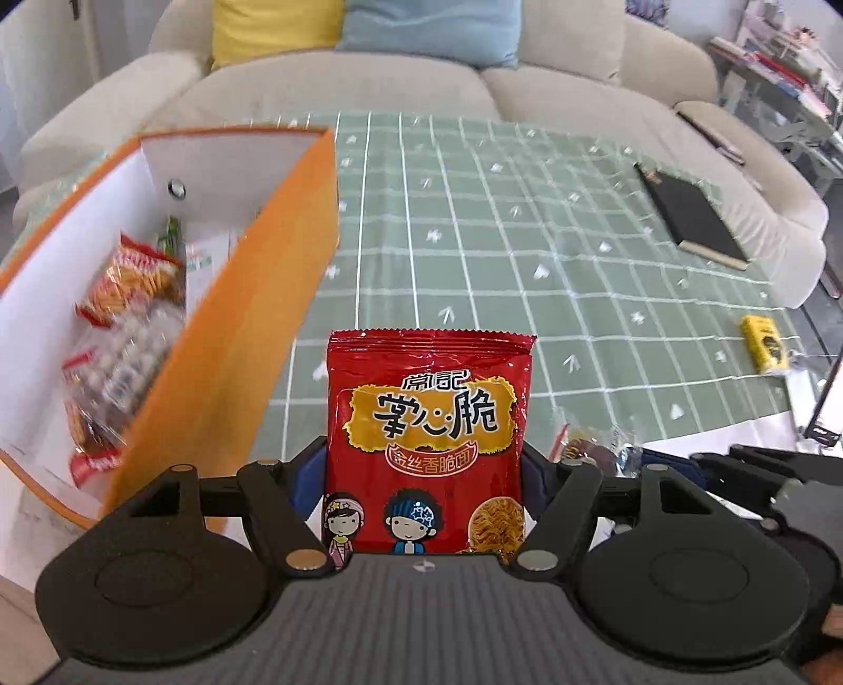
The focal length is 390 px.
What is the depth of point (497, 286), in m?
0.338
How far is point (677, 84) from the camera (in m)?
0.896
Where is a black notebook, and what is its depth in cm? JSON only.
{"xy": [698, 229], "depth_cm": 43.4}
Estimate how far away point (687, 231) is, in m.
0.423
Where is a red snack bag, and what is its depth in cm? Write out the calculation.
Pixel: (425, 410)
Edge pixels: (328, 447), (520, 451)
Size in pixels = sqrt((520 - 328)^2 + (451 - 447)^2) = 192 px
Actual size: about 6.4 cm
Depth = focal length * actual size / size in pixels = 390 * 6.4 / 192 = 13.0 cm
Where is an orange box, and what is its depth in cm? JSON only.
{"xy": [267, 184], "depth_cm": 30.6}
